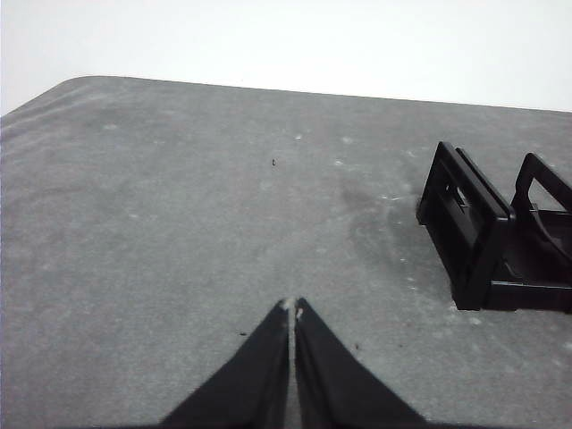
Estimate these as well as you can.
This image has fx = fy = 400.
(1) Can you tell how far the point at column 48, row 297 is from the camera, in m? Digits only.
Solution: 0.274
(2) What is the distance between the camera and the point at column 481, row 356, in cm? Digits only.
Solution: 26.1
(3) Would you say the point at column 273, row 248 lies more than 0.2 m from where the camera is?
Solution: yes
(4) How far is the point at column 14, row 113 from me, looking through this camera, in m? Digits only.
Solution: 0.537
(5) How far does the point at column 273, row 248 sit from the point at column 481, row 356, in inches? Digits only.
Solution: 6.6
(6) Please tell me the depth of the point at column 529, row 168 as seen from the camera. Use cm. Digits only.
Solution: 34.6
